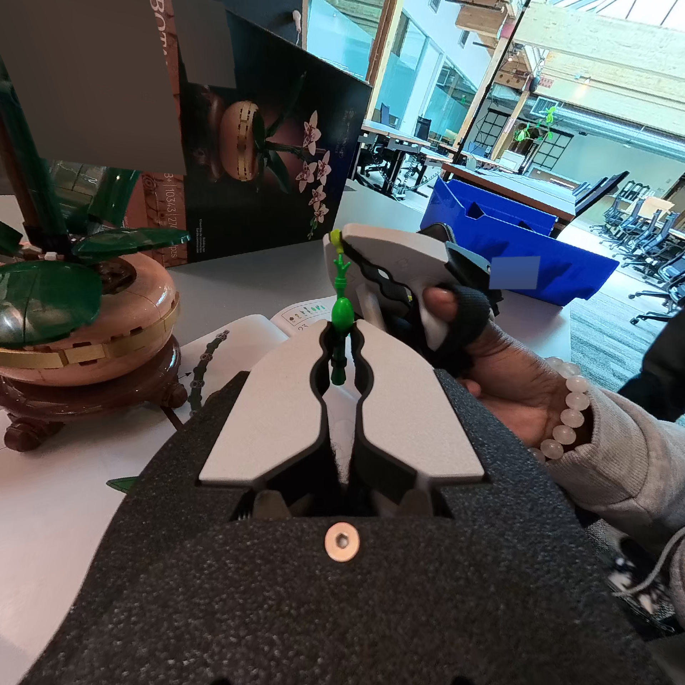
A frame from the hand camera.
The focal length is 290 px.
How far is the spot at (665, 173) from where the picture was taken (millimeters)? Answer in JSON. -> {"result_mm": 4753}
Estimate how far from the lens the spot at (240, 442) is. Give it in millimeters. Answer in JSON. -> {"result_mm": 72}
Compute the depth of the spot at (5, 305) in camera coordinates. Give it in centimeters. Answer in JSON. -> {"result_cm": 8.6}
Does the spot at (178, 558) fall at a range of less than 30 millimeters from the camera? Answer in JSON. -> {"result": false}
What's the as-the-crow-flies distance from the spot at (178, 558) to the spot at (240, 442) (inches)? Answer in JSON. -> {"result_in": 1.0}
